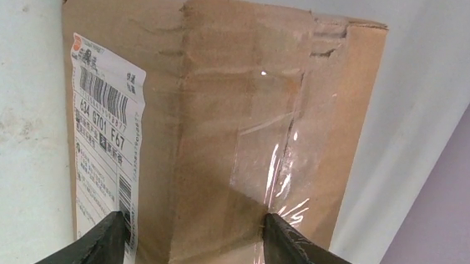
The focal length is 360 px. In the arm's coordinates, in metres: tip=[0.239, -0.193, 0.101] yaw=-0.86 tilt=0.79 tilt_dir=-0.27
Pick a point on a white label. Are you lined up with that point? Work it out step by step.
White label: pixel (104, 119)
Spot straight below the gripper: (195, 220)
Offset right in the picture ≈ -0.020 m
Offset up in the picture ≈ 0.041 m
Picture right, in the arm's axes = (cos(yaw), sin(yaw)) = (cos(-0.86), sin(-0.86)) = (0.652, -0.758)
Picture up, in the arm's axes = (-sin(yaw), cos(yaw)) = (0.758, 0.652)
Move = offset right * picture right + offset up * picture up = -0.020 * (0.652, -0.758) + 0.041 * (0.758, 0.652) = (0.018, 0.042) m
New position = tip + move = (0.239, -0.193) + (0.018, 0.042) = (0.257, -0.151) m
Length of the move = sqrt(0.018^2 + 0.042^2) = 0.046 m
Lined up (within 0.02 m)? 0.046 >= 0.02, so no
